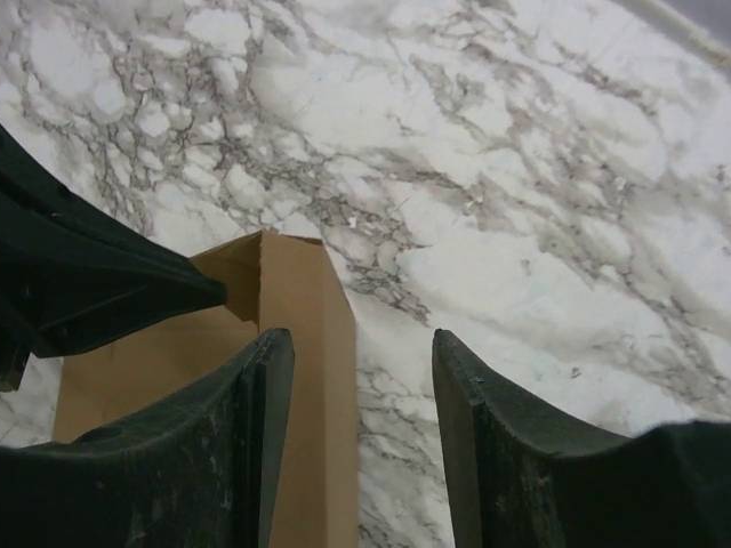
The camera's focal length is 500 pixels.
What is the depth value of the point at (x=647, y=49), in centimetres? 40.5 centimetres
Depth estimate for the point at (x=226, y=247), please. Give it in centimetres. 22.6 centimetres
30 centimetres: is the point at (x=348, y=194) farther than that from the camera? yes
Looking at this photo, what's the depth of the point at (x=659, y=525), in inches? 1.3 inches
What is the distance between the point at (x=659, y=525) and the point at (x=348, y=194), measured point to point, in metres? 0.341 metres
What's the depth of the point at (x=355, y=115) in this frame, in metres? 0.384 metres
